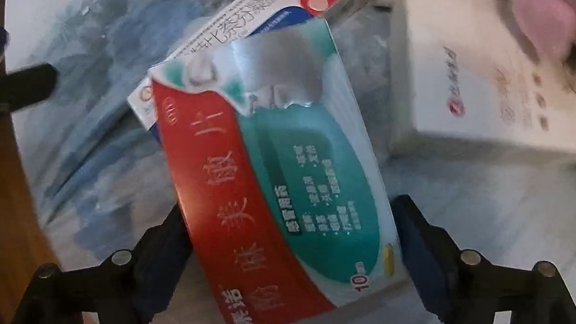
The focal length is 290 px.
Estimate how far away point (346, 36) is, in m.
0.153
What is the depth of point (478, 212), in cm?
12.0
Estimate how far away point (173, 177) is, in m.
0.096
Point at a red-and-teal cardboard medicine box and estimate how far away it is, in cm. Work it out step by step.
Pixel: (284, 174)
Endpoints: (180, 206), (371, 144)
Size in the image = sqrt((371 - 180)**2 + (206 - 144)**2) = 201 px
Actual size ~ 7.2 cm
Depth = focal length * actual size / size in the image = 290 * 7.2 / 201 = 10.4 cm
